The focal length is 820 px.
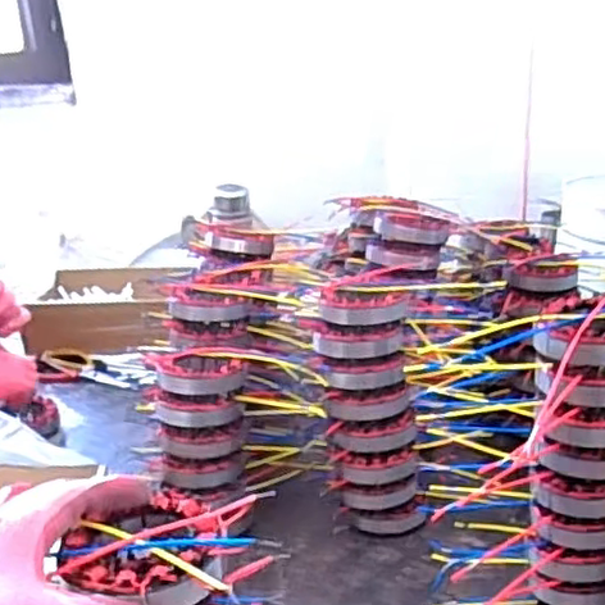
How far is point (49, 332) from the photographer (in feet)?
4.598

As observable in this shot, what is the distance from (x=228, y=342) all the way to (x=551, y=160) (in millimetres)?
948

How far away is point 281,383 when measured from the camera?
91.4cm

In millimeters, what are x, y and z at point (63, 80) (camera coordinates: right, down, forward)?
(-545, -502, 2024)

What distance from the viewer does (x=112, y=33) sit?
199.2cm

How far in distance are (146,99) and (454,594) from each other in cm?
159.8

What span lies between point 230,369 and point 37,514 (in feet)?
1.307

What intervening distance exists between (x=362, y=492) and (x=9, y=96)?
1.555 metres

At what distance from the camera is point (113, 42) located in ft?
6.552

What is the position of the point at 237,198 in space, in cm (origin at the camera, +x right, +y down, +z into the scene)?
(-11.0, -17.8, 149.1)

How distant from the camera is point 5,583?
0.379 m

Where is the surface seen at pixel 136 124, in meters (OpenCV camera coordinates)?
(-0.389, -0.413, 2.061)

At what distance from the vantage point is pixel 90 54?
6.558 feet

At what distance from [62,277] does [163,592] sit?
113.6 centimetres

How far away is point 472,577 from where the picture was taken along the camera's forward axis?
74.1 centimetres

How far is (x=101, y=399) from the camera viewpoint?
1.192 meters

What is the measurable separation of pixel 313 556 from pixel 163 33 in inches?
60.05

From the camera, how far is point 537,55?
5.142ft
